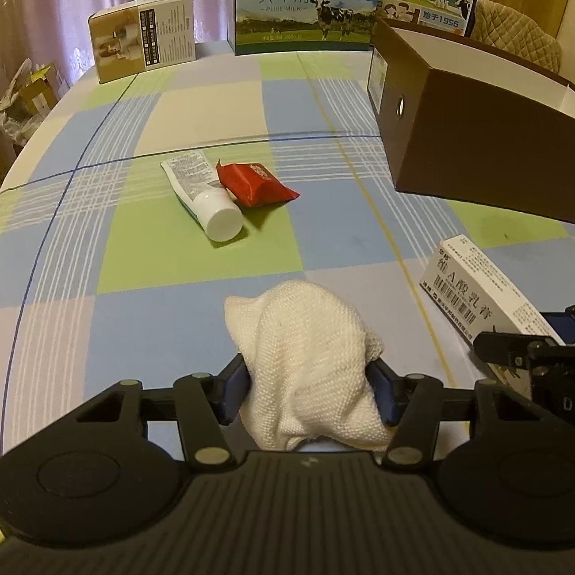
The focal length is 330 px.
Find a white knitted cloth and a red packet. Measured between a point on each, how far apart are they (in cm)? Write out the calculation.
White knitted cloth: pixel (310, 354), depth ≈ 12.8 cm
Red packet: pixel (256, 183), depth ≈ 22.0 cm
Offset in the image plane ≈ 10.3 cm
Depth offset = 22.0 - 12.8 = 9.2 cm
Distance = sqrt(offset in the image plane^2 + depth offset^2) = sqrt(10.3^2 + 9.2^2) = 13.8 cm
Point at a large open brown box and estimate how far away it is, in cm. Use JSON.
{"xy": [517, 150], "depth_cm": 22.5}
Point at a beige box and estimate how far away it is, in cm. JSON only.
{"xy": [141, 40], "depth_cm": 38.2}
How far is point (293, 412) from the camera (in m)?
0.12
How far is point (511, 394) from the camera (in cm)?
8.2
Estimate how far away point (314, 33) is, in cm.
48.4
